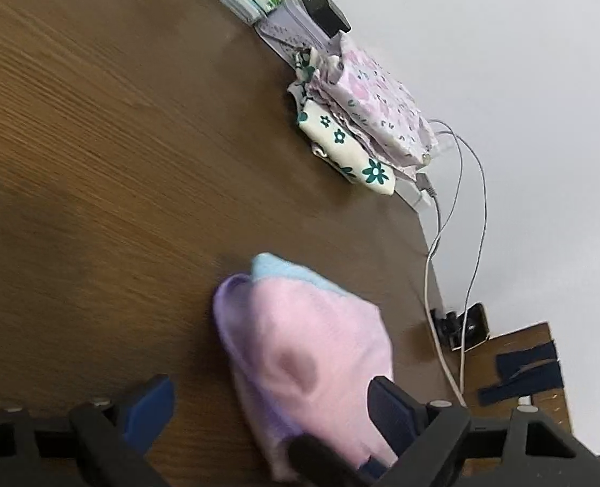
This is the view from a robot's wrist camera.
camera-nearest of the spot at pixel [146, 479] and the spot at pixel [112, 388]: spot at pixel [146, 479]
the spot at pixel [306, 263]–the spot at pixel [114, 264] distance (centimetres): 16.5
the spot at pixel [114, 264] z distance from camera (centimetres): 16.2
viewer distance to the spot at pixel [283, 246] (centimetres): 28.4
greater camera distance (the spot at pixel [398, 219], the spot at pixel [248, 154]): spot at pixel [398, 219]
range to the spot at pixel [306, 263] (centimetres): 30.3
